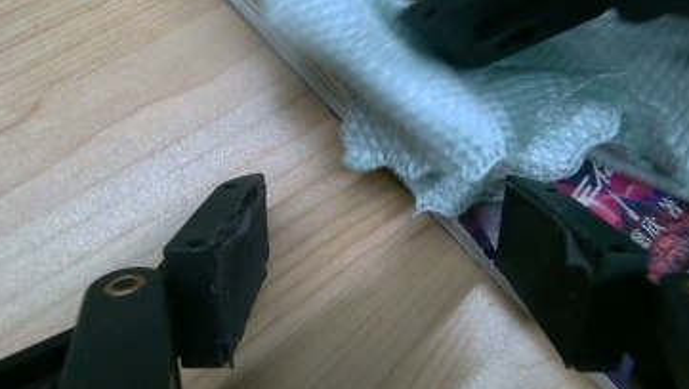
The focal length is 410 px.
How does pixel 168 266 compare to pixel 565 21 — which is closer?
pixel 168 266

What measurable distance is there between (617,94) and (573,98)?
0.46 inches

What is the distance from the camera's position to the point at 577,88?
0.338ft

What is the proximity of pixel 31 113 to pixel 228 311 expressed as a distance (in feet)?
0.28

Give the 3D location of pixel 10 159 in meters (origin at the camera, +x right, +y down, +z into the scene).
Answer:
(-0.085, -0.009, 0.103)

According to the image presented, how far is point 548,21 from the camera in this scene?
86 mm

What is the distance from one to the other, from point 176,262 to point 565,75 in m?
0.10

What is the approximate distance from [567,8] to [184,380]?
113 millimetres

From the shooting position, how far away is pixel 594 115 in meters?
0.10

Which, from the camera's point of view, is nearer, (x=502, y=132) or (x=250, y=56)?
(x=502, y=132)

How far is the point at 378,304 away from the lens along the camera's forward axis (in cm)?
10.7

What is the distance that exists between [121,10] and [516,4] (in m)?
0.11

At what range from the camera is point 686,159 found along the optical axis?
10.1 cm

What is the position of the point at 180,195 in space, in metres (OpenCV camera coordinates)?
(-0.043, 0.000, 0.107)

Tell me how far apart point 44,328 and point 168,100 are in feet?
0.21

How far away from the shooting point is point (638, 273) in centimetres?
6.3

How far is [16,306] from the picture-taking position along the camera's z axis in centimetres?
9.6

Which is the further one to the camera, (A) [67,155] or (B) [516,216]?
(A) [67,155]

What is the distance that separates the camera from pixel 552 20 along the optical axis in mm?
85

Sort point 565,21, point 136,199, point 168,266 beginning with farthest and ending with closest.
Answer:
point 136,199 → point 565,21 → point 168,266

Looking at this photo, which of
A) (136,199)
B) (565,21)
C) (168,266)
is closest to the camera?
(168,266)

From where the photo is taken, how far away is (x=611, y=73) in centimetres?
10.3

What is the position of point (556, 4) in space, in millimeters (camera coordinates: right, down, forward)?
(43, -39, 83)
